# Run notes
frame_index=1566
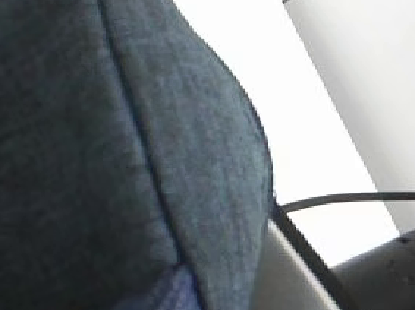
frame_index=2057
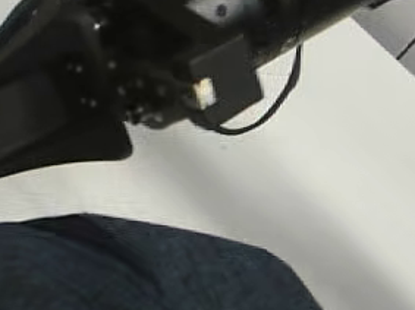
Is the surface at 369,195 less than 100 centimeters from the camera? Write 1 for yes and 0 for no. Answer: 1
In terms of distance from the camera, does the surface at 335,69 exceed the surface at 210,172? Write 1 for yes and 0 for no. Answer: 1
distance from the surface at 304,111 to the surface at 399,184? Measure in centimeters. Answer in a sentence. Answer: Going straight from the surface at 304,111 to the surface at 399,184 covers 9 centimeters.
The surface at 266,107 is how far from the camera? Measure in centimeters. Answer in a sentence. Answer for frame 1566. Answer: The surface at 266,107 lies at roughly 56 centimeters from the camera.
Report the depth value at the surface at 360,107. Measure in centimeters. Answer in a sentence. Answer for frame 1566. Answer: The distance between the lens and the surface at 360,107 is 65 centimeters.
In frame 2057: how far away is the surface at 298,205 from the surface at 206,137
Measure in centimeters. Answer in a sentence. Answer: The 3D distance between the surface at 206,137 and the surface at 298,205 comes to 8 centimeters.
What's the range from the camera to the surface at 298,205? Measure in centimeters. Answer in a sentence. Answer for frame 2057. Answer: From where the picture was taken, the surface at 298,205 is about 52 centimeters away.
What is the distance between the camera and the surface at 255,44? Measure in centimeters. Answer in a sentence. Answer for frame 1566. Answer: Along the camera's viewing axis, the surface at 255,44 is 59 centimeters out.
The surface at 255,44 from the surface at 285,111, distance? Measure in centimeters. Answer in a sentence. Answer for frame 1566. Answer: Going straight from the surface at 255,44 to the surface at 285,111 covers 6 centimeters.
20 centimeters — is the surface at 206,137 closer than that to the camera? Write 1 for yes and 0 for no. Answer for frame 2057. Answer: 0
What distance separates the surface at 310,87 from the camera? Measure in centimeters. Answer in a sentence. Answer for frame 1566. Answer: The distance between the lens and the surface at 310,87 is 63 centimeters.
